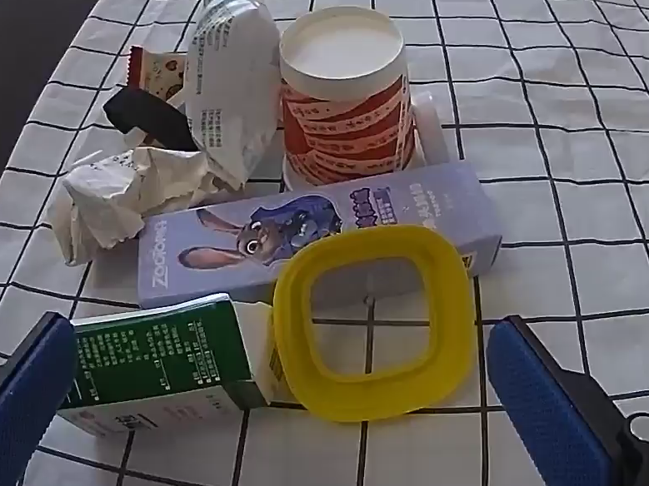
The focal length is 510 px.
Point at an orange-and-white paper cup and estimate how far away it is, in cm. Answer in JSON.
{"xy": [345, 59], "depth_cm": 19.9}
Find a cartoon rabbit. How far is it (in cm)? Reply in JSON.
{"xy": [280, 232], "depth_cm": 20.8}
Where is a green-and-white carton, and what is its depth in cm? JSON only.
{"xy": [182, 364], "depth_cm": 16.2}
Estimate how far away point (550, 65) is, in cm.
29.6
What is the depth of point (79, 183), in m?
0.204
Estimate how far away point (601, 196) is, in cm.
22.8
